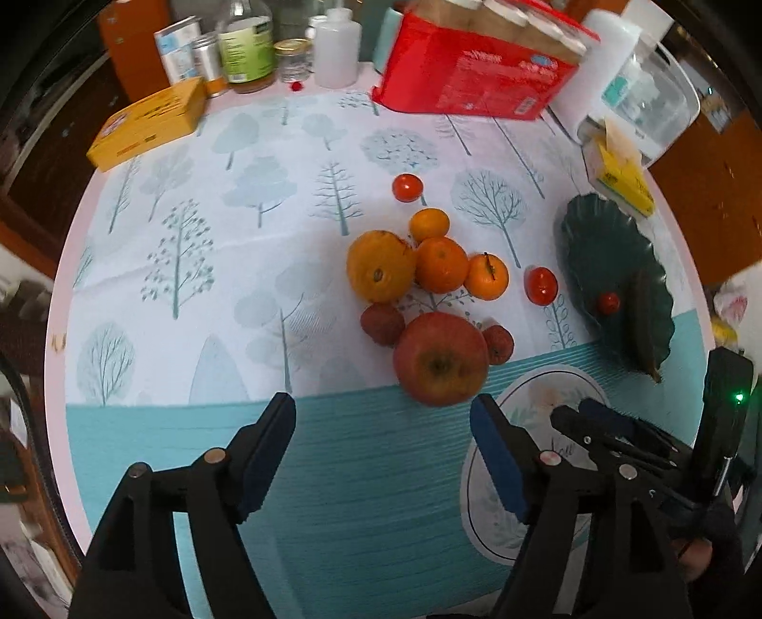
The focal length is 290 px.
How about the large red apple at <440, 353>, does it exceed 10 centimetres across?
No

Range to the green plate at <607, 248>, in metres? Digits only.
0.292

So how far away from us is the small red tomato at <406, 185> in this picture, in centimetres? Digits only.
24.8

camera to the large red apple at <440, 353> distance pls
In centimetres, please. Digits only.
17.6

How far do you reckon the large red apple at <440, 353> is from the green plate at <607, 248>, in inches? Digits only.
12.3

